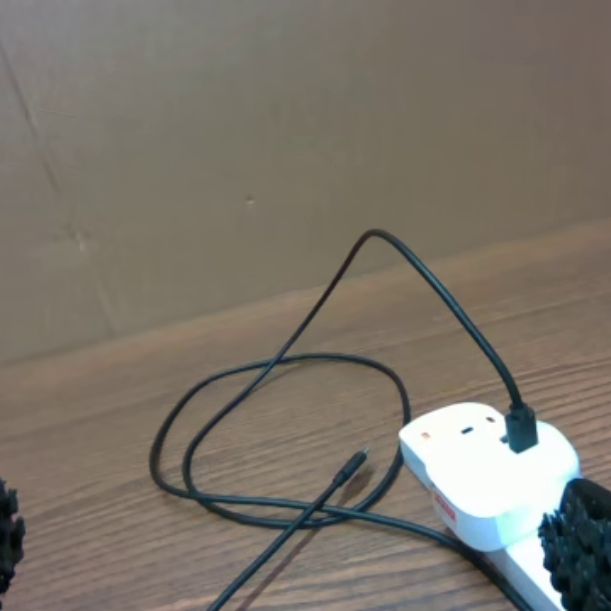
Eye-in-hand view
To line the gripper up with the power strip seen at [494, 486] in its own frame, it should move 9.3 cm to the right and 11.2 cm down.
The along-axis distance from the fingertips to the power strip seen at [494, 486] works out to 12.5 cm.
